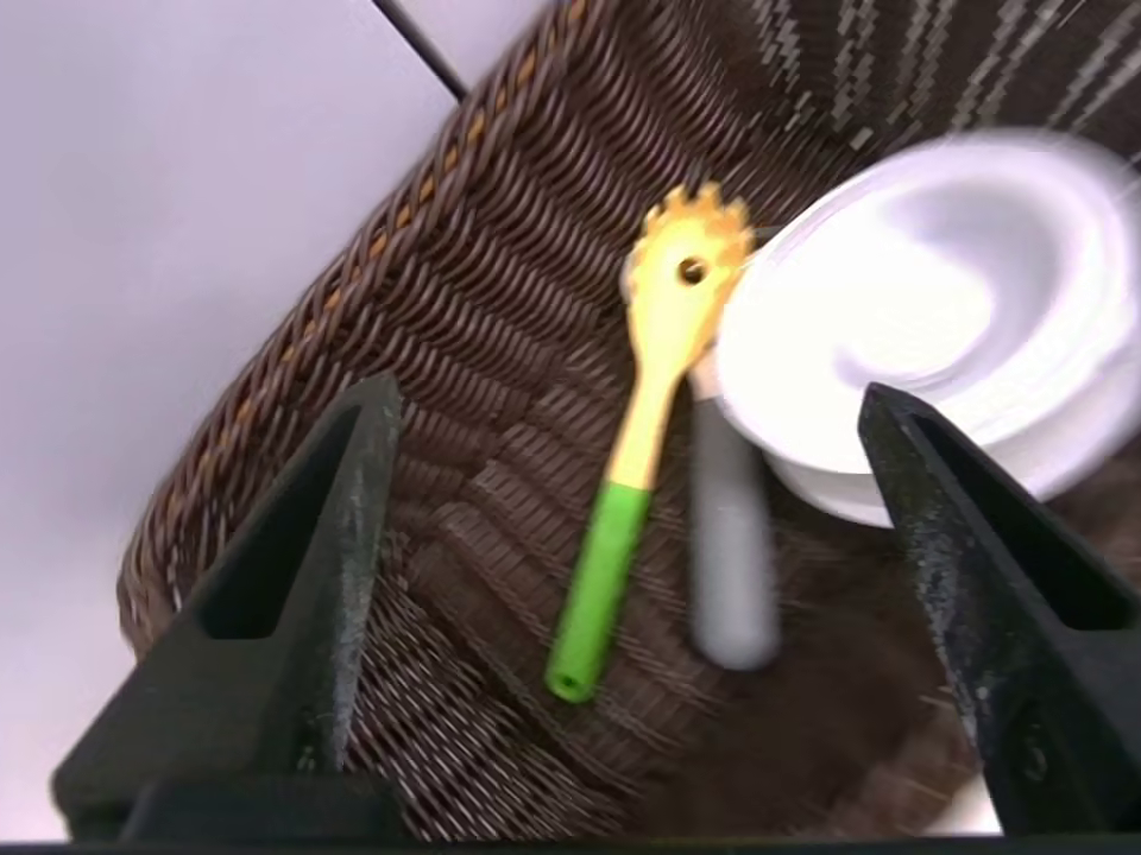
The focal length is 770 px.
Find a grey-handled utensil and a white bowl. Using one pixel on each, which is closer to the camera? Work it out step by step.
Grey-handled utensil: pixel (731, 559), depth ~ 23.6 cm
White bowl: pixel (952, 309), depth ~ 20.1 cm
Compare the depths: 20.1 < 23.6
Closer to the camera: white bowl
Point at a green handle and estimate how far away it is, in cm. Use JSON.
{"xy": [600, 583], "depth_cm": 25.8}
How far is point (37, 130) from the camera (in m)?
0.151
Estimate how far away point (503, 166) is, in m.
0.214
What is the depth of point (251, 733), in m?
0.064
